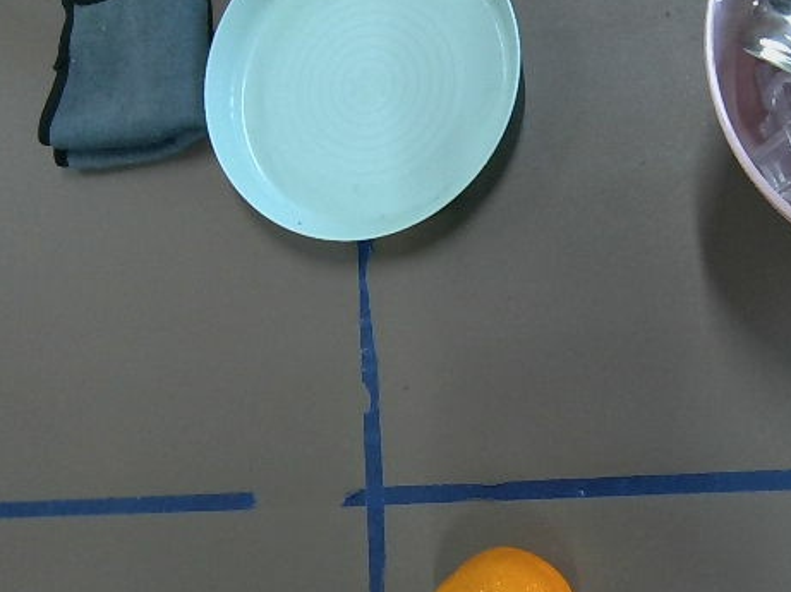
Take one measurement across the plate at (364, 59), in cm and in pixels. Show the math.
Physical size ≈ 18.4 cm
Edge pixels: (206, 76), (519, 76)
Size in the image = 519 − 206 = 313 px
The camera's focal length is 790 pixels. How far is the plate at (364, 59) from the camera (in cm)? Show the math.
Depth = focal length × physical size / size in the image = 790 × 18.4 / 313 = 46.4 cm
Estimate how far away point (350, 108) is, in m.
0.455
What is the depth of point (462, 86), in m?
0.440
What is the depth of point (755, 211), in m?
0.401
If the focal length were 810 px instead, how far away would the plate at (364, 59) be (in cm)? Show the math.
Depth = focal length × physical size / size in the image = 810 × 18.4 / 313 = 47.6 cm
